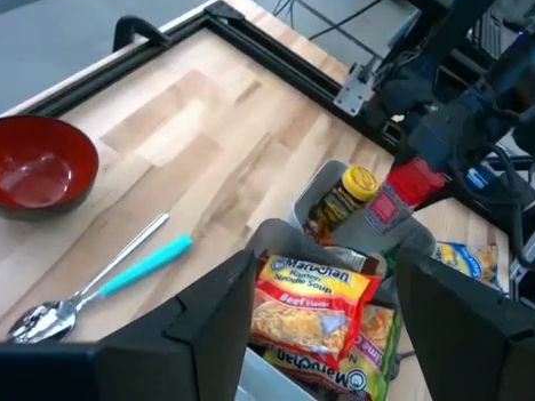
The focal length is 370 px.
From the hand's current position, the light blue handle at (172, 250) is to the left.
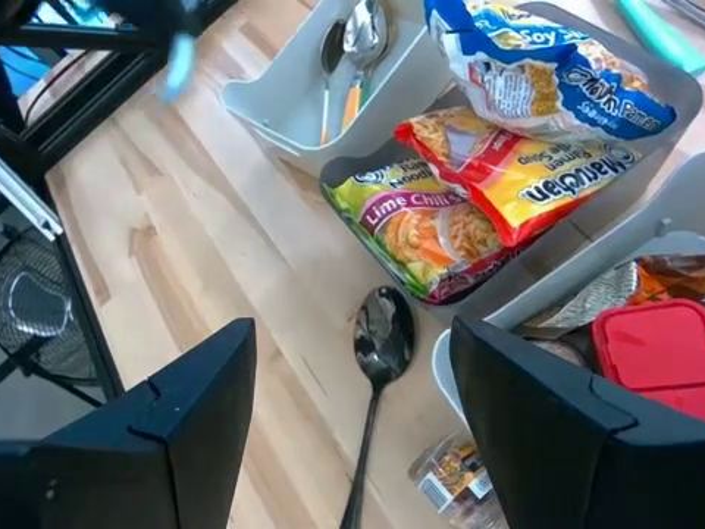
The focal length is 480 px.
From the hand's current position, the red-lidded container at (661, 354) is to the right.
